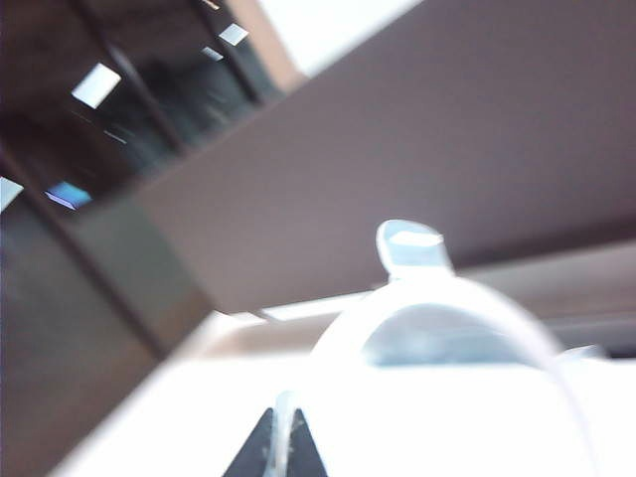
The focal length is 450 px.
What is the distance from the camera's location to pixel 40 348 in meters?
2.588

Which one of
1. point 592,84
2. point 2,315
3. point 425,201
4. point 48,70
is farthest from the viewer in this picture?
point 48,70

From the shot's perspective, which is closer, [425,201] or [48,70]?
[425,201]

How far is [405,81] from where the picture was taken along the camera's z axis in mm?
447

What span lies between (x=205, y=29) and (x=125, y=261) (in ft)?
6.525

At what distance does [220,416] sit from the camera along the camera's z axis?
63.2 cm

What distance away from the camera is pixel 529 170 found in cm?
44.4

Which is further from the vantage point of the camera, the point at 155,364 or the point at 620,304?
the point at 155,364

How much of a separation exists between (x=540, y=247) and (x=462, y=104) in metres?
0.176

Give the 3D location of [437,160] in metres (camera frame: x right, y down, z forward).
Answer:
(0.122, -0.082, 0.482)

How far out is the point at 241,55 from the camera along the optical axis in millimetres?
3805

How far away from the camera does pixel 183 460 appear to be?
1.917 ft

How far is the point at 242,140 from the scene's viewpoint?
23.47 inches

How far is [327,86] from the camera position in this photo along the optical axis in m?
0.491

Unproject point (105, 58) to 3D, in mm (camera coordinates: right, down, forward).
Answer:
(-1527, -1254, 3182)

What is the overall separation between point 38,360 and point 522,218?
286.4 cm

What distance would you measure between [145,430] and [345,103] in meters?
0.582
